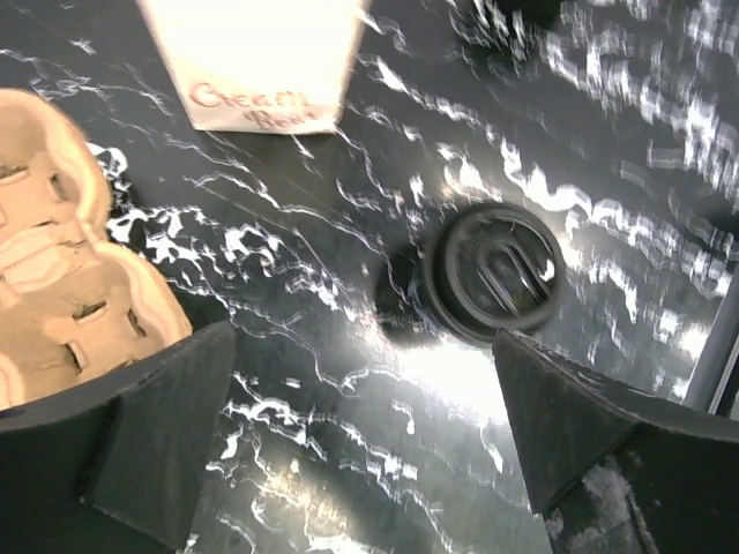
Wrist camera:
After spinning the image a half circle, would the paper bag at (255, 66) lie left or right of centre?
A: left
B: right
B: right

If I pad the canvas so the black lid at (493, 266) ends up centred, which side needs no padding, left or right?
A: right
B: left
B: left

